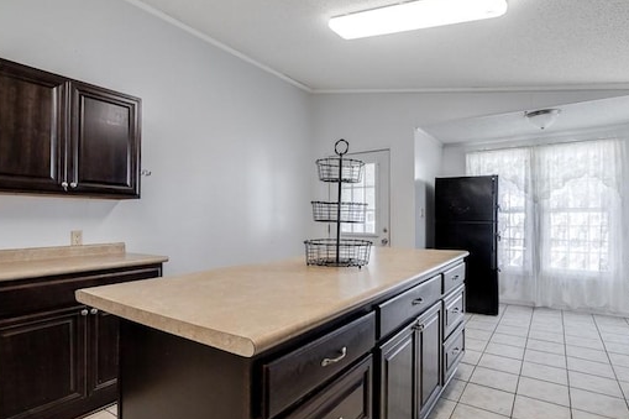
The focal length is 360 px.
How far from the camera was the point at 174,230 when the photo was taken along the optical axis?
313cm

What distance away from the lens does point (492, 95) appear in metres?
3.71

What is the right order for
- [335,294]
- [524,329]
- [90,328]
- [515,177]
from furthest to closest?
[515,177] > [524,329] > [90,328] > [335,294]

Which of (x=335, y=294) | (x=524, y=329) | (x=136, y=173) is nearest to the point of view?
(x=335, y=294)

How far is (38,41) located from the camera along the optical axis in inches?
96.1

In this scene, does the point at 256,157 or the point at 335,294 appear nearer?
the point at 335,294

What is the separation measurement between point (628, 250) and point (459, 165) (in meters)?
2.30

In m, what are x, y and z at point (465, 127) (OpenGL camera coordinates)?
(1.85, 0.99, -4.29)

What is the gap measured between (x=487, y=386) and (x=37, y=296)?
2.85 metres

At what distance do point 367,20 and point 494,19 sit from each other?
0.85 m

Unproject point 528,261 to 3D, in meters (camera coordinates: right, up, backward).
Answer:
(2.90, -0.70, -4.65)

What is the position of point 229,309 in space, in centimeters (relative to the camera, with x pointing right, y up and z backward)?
(-25, -30, -107)

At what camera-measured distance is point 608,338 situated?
11.1 feet

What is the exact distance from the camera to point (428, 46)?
290cm

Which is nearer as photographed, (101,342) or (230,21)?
(101,342)

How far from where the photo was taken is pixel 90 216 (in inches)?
104

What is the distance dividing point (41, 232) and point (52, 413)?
109 cm

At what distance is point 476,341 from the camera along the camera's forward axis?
3375mm

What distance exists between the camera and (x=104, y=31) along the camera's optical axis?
2740 mm

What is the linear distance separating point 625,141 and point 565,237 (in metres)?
1.31

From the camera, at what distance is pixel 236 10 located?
9.07 feet

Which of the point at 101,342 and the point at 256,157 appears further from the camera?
the point at 256,157

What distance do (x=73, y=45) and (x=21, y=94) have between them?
661mm
